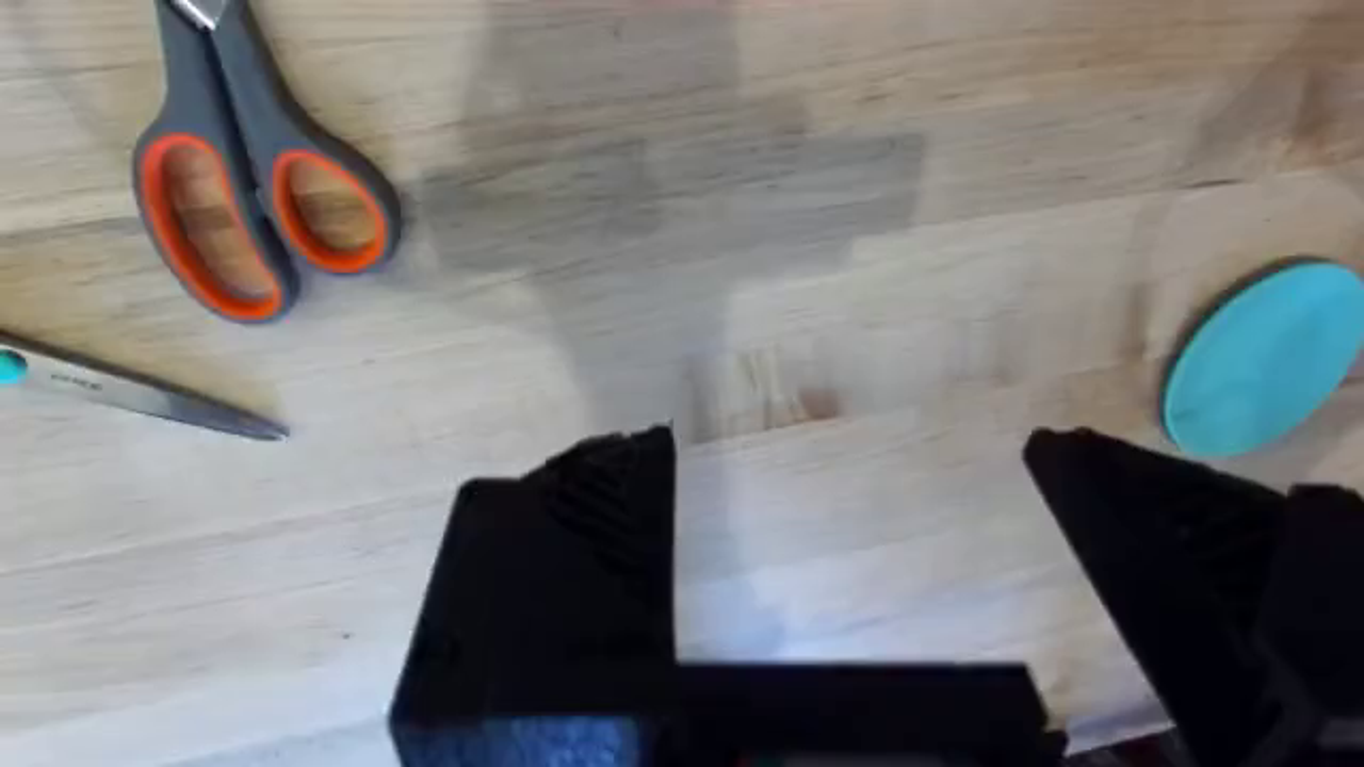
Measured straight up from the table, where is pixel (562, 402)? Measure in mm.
Its height is 0mm.
